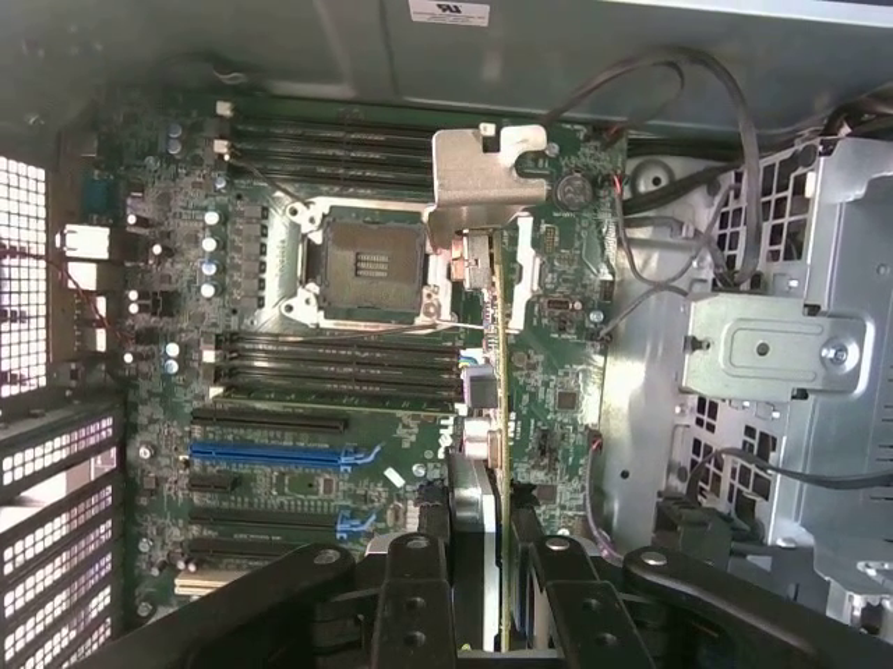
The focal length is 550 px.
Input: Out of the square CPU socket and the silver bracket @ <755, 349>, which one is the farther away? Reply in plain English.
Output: Checking the square CPU socket against the silver bracket @ <755, 349>, the farther from the camera turns out to be the square CPU socket.
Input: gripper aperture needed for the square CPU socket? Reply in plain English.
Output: The square CPU socket has a width of 5.7 centimeters.
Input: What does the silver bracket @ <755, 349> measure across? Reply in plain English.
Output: The physical width of the silver bracket @ <755, 349> comes out to 4.8 centimeters.
